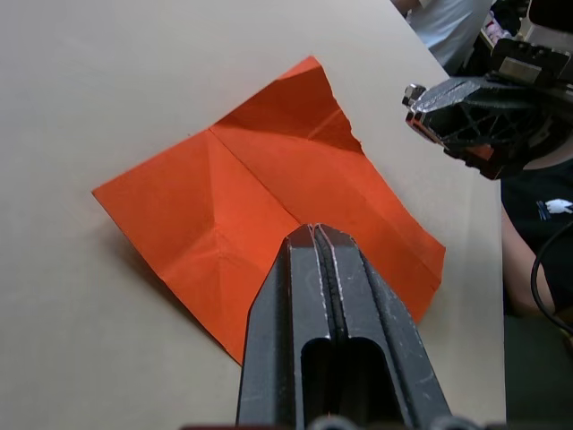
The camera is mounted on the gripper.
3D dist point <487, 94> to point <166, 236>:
14.4 cm
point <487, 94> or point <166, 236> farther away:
point <487, 94>
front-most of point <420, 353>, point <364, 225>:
point <420, 353>
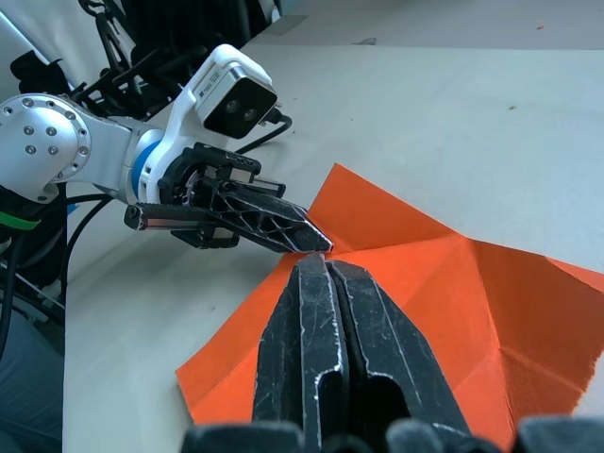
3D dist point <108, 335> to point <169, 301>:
5.4 cm
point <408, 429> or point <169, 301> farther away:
point <169, 301>
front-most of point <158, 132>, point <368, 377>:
point <368, 377>
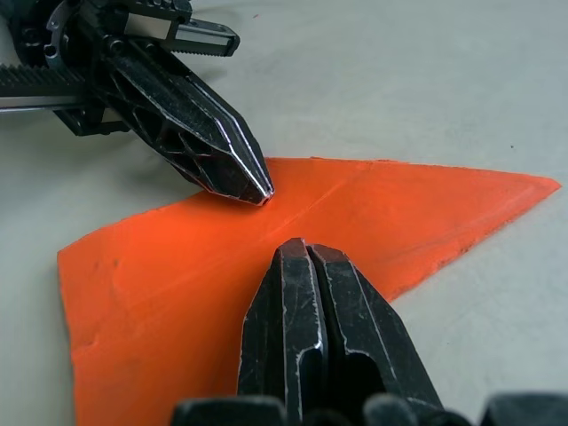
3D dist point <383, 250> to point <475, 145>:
6.1 cm
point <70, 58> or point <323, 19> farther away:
point <323, 19>
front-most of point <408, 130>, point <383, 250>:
point <383, 250>
